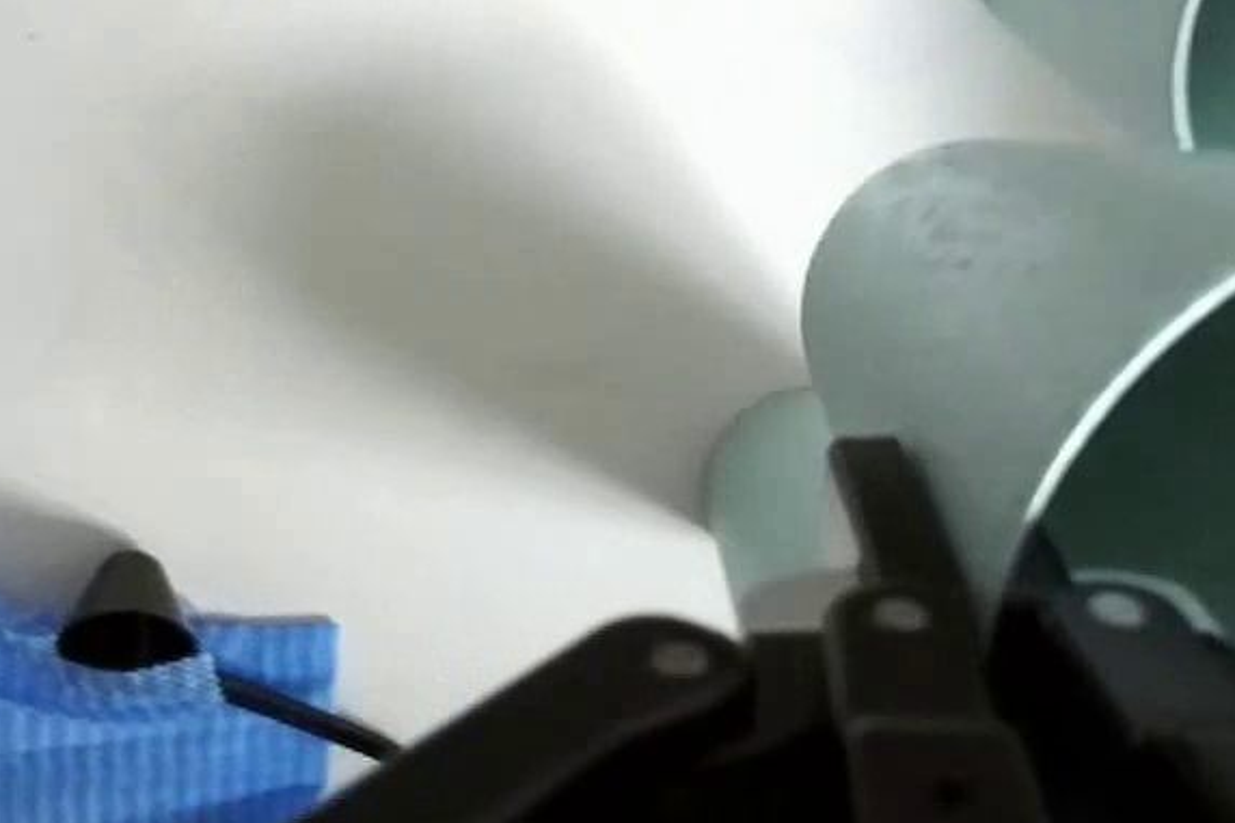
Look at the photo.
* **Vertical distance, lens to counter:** 38.5 centimetres.
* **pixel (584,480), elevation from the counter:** 0.0 centimetres.
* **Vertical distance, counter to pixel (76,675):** 2.9 centimetres.
